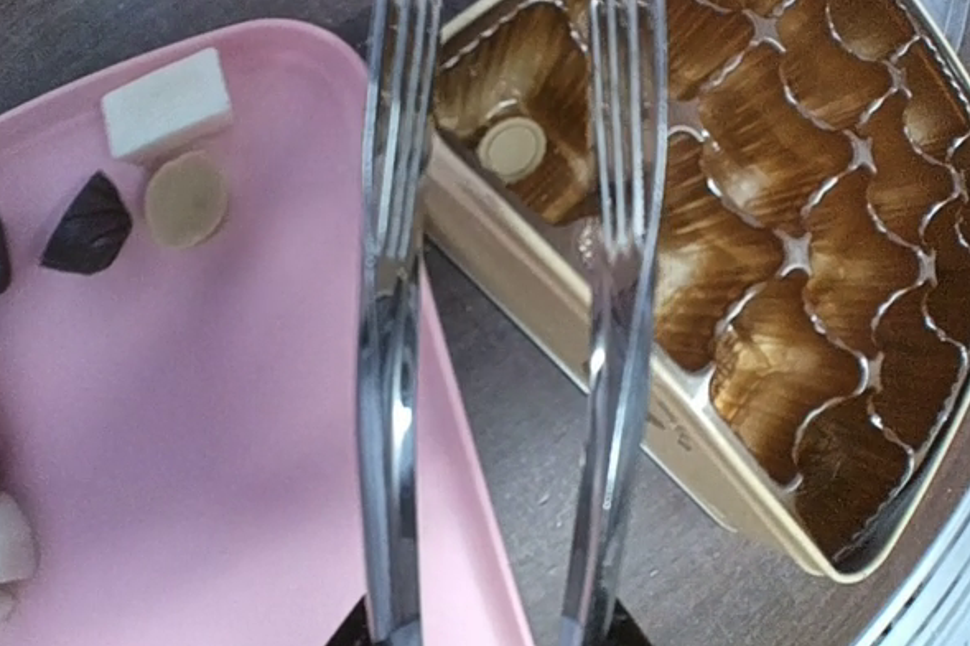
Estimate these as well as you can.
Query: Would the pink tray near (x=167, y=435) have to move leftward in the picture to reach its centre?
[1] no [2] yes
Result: 1
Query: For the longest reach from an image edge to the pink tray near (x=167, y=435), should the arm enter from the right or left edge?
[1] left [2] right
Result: 2
